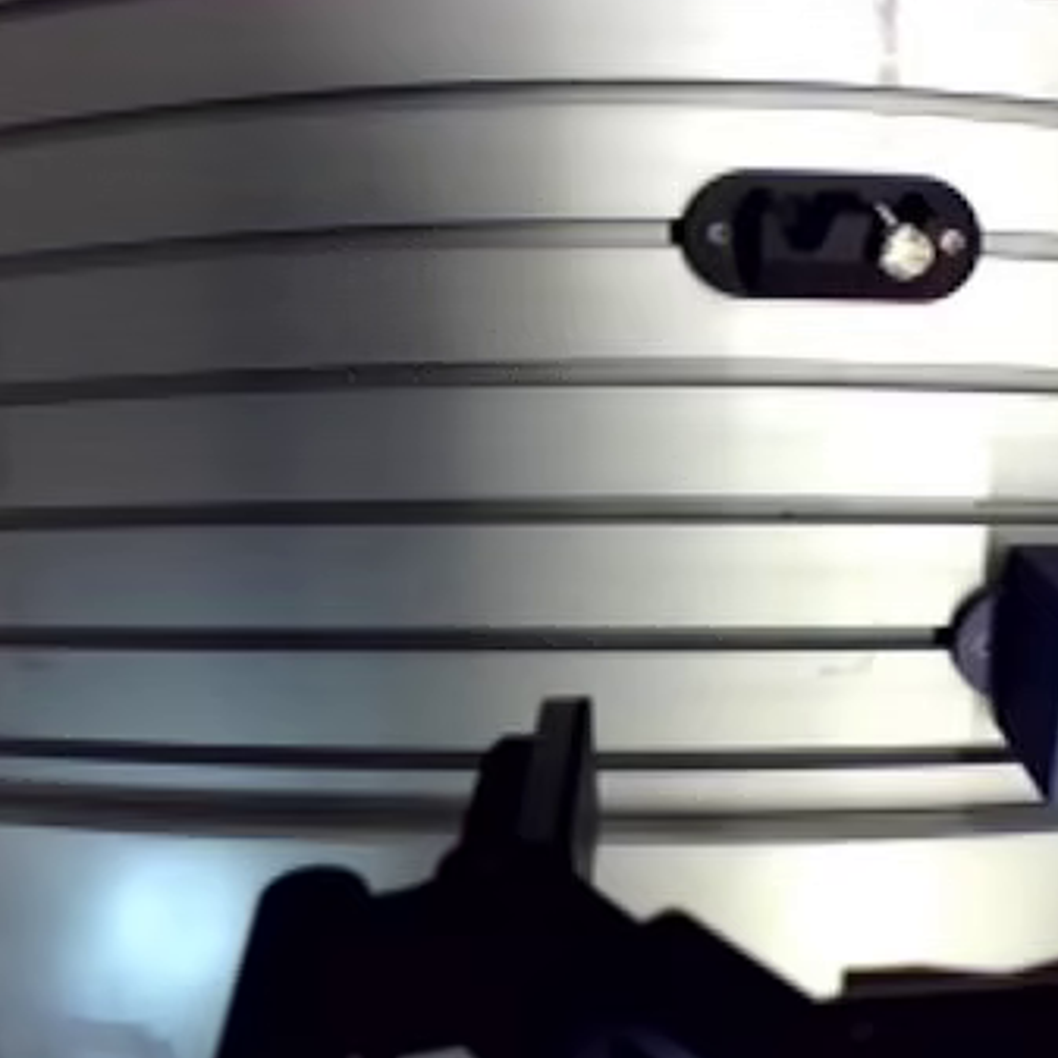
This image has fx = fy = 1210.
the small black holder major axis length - 108 mm
